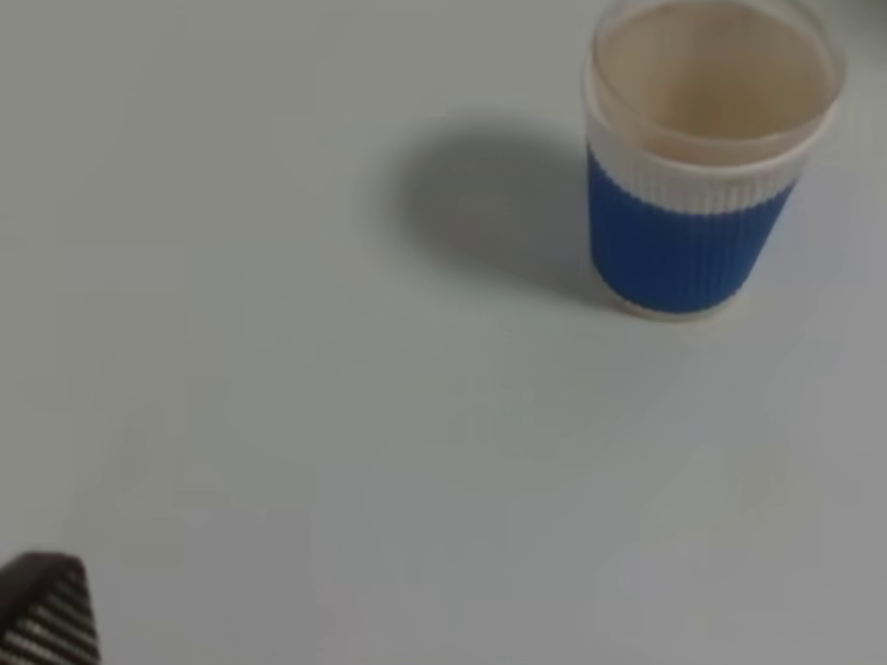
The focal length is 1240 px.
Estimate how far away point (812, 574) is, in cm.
23.5
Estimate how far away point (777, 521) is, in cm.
24.0
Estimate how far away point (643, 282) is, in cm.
25.8
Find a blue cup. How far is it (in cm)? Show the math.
Position in the image: (694, 54)
Edge pixels: (583, 87), (789, 195)
Span in pixels = √((789 − 583)² + (195 − 87)²) = 233 px
Real span ≈ 4.4 cm
Depth = focal length × real span / span in pixels = 1240 × 4.4 / 233 = 23.4 cm
